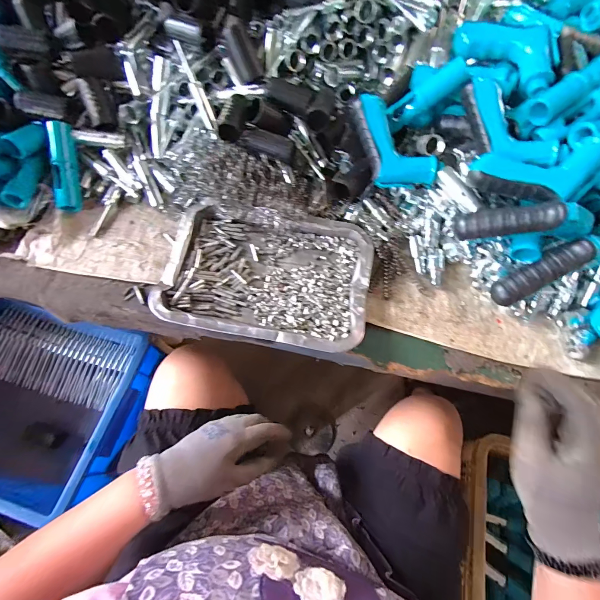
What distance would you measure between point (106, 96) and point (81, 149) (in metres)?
0.088

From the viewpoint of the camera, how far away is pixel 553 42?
402 mm

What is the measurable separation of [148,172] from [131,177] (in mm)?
26

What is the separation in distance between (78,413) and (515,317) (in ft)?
2.541

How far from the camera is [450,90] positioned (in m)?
0.394

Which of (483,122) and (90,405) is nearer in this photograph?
(483,122)

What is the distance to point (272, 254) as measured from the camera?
435 mm

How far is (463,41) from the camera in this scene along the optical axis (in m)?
0.436

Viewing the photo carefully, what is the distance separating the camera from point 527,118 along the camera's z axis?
1.310ft

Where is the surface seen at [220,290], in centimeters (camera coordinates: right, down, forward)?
(-10.2, -1.2, 40.5)

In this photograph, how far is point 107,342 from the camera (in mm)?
652

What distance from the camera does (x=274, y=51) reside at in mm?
448

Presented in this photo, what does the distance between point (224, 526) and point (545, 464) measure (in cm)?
35.0

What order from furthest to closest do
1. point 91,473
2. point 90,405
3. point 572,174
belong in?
point 90,405, point 91,473, point 572,174

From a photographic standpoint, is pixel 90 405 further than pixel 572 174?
Yes

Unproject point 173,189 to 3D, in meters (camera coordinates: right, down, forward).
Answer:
(-0.186, -0.162, 0.466)

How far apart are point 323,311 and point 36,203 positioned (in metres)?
0.434

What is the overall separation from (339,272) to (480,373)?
21.0 centimetres

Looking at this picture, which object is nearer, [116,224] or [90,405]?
[116,224]

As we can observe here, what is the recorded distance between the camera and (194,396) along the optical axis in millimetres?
473

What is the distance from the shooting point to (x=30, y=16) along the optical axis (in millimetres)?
448

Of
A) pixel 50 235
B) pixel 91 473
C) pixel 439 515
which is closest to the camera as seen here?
pixel 439 515

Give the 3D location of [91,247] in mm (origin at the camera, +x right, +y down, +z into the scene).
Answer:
(-286, -72, 437)
